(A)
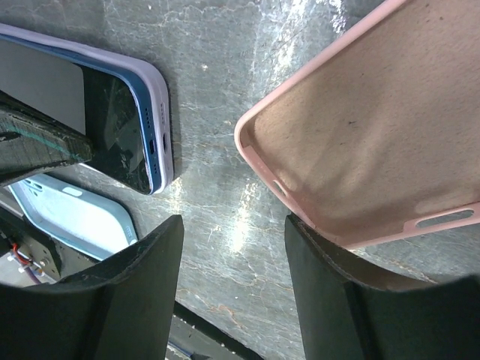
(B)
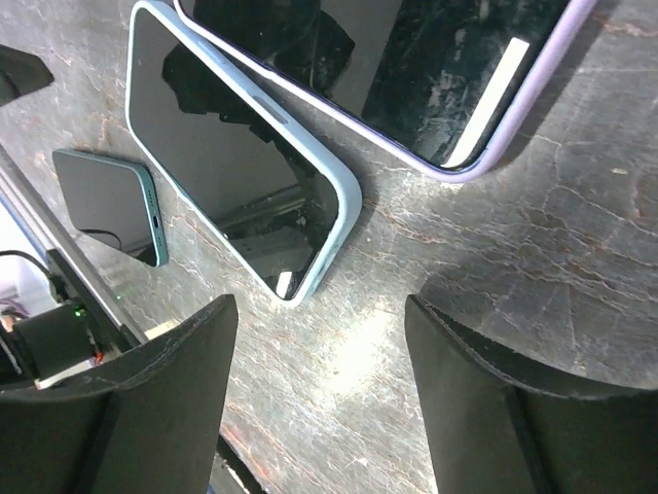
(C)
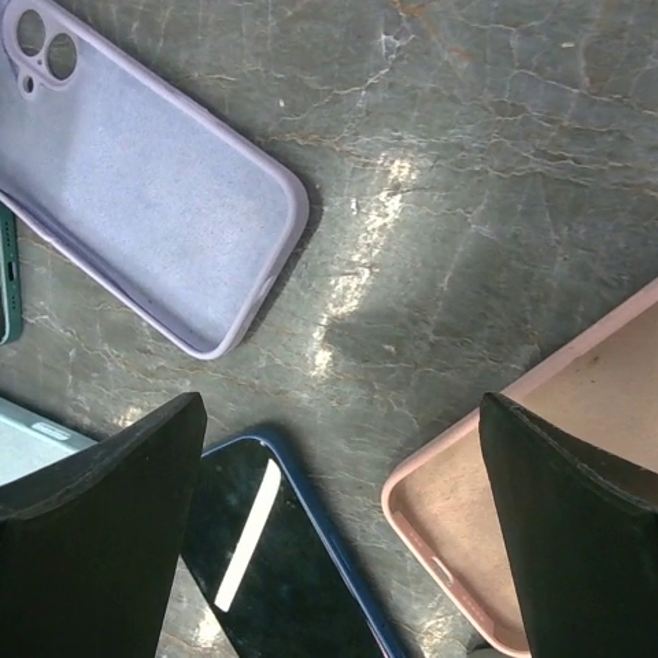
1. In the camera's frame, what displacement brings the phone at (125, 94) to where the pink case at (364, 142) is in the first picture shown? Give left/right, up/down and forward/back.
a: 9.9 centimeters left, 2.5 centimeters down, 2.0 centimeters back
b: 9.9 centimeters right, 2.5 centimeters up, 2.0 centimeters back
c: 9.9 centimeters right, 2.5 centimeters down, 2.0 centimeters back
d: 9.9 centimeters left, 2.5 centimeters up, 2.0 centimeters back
c
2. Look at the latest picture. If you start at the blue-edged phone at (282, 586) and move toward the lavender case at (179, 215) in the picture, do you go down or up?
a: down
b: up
b
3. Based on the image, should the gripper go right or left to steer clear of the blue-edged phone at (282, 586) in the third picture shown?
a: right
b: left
a
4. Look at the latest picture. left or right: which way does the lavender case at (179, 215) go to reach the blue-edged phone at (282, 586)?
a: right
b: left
a
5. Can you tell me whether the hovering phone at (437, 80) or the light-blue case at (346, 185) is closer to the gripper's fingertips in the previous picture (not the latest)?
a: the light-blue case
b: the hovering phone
a
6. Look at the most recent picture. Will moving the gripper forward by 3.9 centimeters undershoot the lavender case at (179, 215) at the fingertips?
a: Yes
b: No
a
